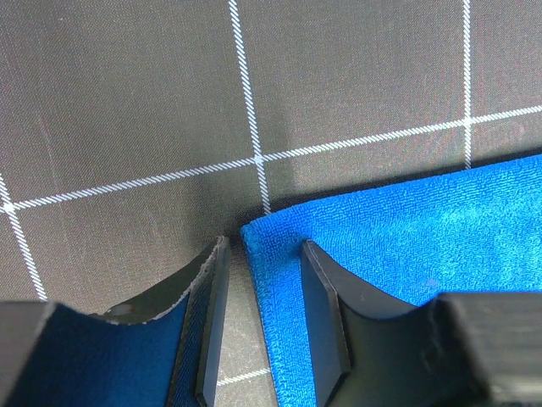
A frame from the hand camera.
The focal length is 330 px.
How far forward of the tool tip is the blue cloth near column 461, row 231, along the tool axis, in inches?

0.5

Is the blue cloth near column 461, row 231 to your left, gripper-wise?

No.

